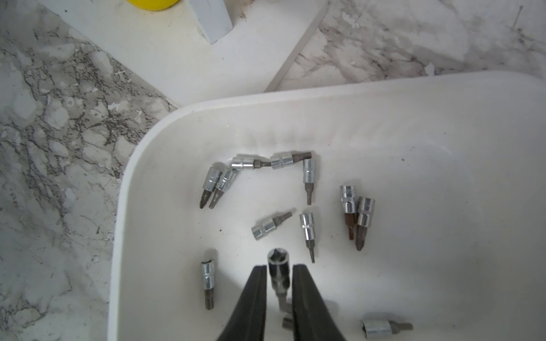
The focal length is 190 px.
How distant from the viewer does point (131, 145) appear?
17.8cm

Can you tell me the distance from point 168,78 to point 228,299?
18.0 centimetres

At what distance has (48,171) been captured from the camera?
18.1 centimetres

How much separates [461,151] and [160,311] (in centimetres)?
23.9

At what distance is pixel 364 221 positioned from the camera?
142mm

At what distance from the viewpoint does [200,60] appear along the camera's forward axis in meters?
0.168

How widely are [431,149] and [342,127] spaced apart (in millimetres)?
82

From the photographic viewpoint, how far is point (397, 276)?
5.56 inches

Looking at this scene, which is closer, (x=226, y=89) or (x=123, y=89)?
(x=226, y=89)

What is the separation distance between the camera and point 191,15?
0.576 ft

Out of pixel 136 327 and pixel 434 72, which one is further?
pixel 434 72

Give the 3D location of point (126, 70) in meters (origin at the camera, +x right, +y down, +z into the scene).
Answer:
(-0.148, -0.092, 0.191)

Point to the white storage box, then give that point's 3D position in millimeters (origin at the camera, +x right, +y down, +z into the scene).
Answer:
(142, 227), at (-75, 31, 109)

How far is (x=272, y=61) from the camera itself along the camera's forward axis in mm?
162

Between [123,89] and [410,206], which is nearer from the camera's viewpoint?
[410,206]

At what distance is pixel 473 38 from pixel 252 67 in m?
0.196

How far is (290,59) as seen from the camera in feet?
0.551

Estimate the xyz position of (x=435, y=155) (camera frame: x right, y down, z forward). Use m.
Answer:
(0.129, -0.011, 0.153)
